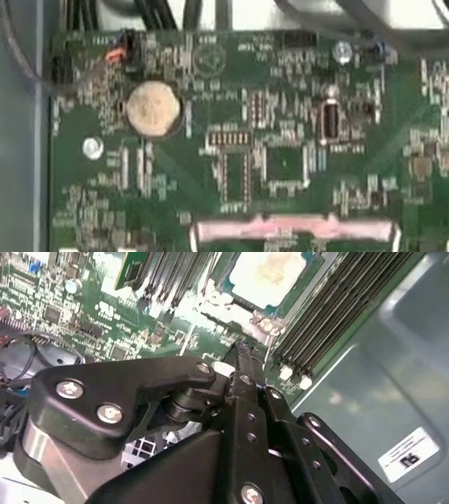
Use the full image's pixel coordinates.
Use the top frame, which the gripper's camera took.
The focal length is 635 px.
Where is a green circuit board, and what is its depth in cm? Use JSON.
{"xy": [293, 115], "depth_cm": 23.8}
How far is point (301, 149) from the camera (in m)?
0.24
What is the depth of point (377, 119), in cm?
23.8
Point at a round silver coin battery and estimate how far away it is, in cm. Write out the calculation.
Pixel: (151, 107)
Edge pixels: (133, 129), (173, 88)
Apparent size = sqrt((173 - 133)^2 + (129 - 88)^2) = 57 px
Actual size: about 2.1 cm
Distance from the camera = focal length * actual size / apparent size = 635 * 2.1 / 57 = 23.4 cm
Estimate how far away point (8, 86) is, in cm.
20.8
